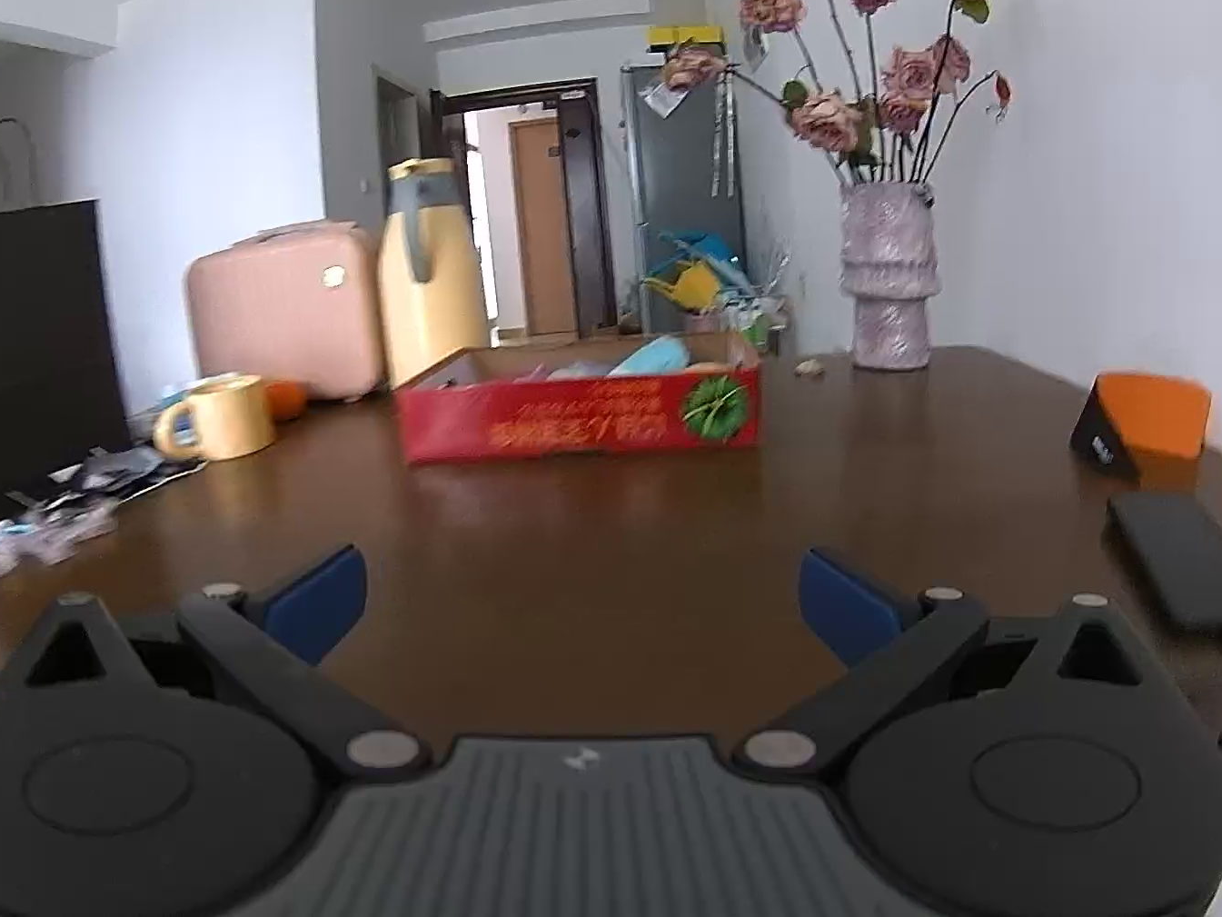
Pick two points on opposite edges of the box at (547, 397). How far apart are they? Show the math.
Actual size ≈ 32.2 cm
Edges: (397, 405), (759, 388)
Apparent size = √((759 - 397)² + (405 - 388)²) = 362 px
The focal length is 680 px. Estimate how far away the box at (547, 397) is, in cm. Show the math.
Distance = focal length × actual size / apparent size = 680 × 32.2 / 362 = 60.5 cm
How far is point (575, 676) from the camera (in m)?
0.29
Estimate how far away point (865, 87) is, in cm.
134.3
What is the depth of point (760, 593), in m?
0.35
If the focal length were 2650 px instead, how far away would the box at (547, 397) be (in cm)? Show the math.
Distance = focal length × actual size / apparent size = 2650 × 32.2 / 362 = 235.7 cm
